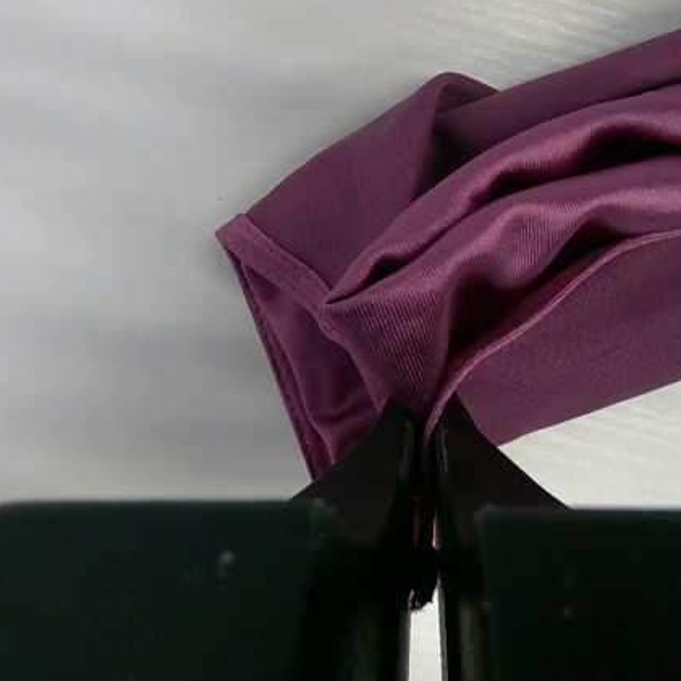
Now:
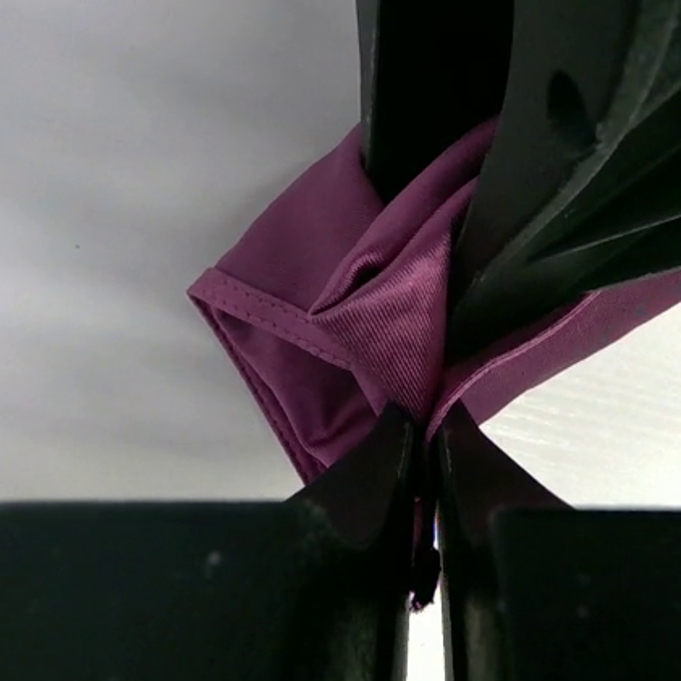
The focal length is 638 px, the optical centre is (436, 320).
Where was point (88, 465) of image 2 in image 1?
[245, 430]
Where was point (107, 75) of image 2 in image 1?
[253, 22]
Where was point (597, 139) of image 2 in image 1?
moved
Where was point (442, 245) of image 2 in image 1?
moved
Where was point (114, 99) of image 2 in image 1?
[260, 48]
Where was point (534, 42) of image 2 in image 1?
moved
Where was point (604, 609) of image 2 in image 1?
on the gripper
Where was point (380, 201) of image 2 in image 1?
moved
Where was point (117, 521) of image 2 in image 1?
on the gripper
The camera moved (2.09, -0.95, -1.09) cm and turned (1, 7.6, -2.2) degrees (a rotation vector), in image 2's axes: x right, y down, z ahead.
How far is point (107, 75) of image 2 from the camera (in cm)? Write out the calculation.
Match in image 1: (253, 22)
Lens distortion: small
With the camera's turn undone = (253, 22) rotated by (-1, -7.6, 2.2) degrees = (171, 13)
Parallax in x = 171 - 107 = 64 px
Pixels from centre = 171 - 436 = -265 px
Depth = (focal length · move right - pixels from centre · move ahead) / parallax = (638 · 2.09 - (-265) · (-1.09)) / 64 = (1333.42 - 288.85) / 64 = 1044.57 / 64 = 16.3 cm
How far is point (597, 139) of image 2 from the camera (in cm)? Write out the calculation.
Match in image 1: it moved, so can't triangulate
Depth ≈ 6.6 cm
